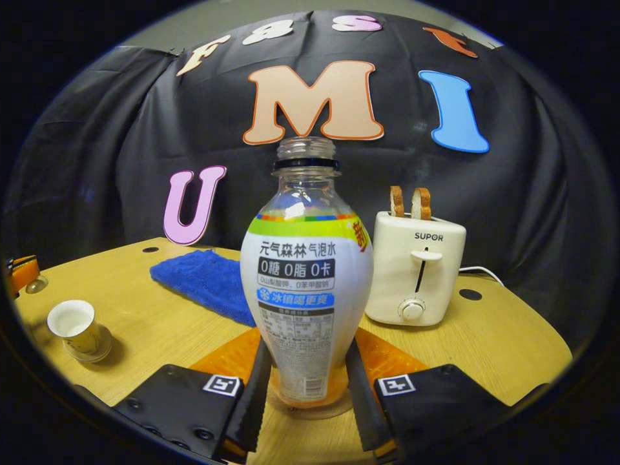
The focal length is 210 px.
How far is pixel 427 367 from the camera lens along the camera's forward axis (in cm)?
7.5

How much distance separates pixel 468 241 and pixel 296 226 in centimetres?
52.9

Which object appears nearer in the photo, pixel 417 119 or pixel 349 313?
pixel 349 313

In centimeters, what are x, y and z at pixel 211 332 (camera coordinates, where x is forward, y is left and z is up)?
(22.4, 13.3, -15.2)

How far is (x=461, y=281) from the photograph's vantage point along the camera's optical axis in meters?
0.405

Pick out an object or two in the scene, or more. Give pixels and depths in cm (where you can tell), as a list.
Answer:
- coaster [321,411]
- teacup [71,321]
- blue towel [201,283]: 30.6 cm
- white toaster [418,267]: 22.9 cm
- water bottle [307,284]

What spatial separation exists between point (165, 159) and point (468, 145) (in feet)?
3.395

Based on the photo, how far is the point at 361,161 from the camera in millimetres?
466

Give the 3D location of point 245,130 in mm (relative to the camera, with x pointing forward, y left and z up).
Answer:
(527, 194, 348)

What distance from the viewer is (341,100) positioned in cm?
43.6

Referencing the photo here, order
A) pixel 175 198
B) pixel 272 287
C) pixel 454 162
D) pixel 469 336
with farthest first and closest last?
pixel 175 198 → pixel 454 162 → pixel 469 336 → pixel 272 287

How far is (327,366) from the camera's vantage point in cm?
8.9

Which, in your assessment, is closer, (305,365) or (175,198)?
(305,365)

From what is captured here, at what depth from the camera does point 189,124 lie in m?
0.586

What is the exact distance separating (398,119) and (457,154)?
0.178 metres

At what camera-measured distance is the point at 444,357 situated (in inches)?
6.72

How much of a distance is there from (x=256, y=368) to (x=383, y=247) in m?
0.220

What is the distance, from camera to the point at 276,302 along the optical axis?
0.238 feet
